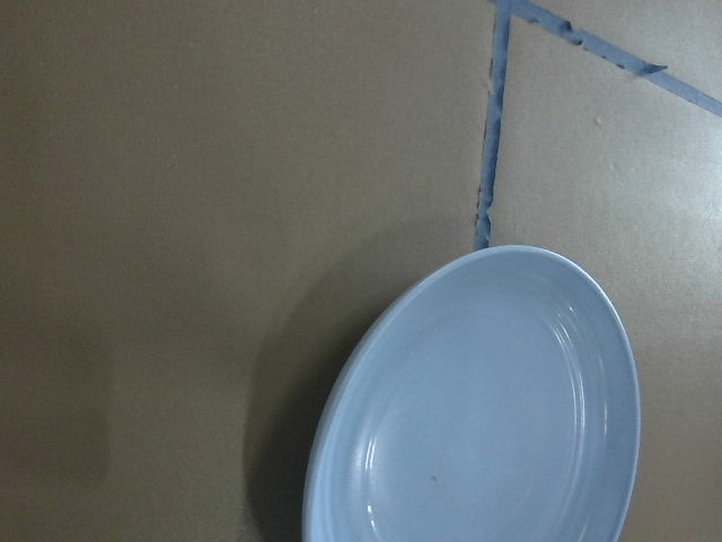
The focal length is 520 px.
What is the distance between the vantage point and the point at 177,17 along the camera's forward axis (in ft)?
0.575

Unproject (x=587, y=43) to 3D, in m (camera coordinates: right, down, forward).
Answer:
(0.123, -0.126, 0.286)

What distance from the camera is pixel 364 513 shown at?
0.710 ft

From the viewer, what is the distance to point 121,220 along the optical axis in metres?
0.170

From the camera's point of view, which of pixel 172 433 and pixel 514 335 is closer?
pixel 172 433

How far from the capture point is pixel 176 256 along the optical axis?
179mm

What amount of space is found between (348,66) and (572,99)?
139 millimetres

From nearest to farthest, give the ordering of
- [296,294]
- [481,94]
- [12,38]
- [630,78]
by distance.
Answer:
[12,38], [296,294], [481,94], [630,78]

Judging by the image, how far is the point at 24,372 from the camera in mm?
157

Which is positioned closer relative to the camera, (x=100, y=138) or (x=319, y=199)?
(x=100, y=138)

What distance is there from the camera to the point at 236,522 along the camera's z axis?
0.195 m

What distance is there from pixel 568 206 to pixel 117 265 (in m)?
0.225

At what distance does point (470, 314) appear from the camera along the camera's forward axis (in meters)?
0.242

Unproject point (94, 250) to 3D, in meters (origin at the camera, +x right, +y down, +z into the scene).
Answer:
(-0.084, -0.008, 0.166)

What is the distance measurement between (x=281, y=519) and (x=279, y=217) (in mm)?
117

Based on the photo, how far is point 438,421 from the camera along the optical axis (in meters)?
0.237

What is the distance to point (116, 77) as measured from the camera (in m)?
0.167

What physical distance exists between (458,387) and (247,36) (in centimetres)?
17.1

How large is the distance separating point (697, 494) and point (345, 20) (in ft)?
1.304

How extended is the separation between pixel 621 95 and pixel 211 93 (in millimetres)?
240

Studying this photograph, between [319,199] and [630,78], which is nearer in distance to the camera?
[319,199]

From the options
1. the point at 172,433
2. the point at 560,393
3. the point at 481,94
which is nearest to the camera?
the point at 172,433

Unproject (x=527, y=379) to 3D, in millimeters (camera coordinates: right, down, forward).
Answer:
(85, 54, 268)
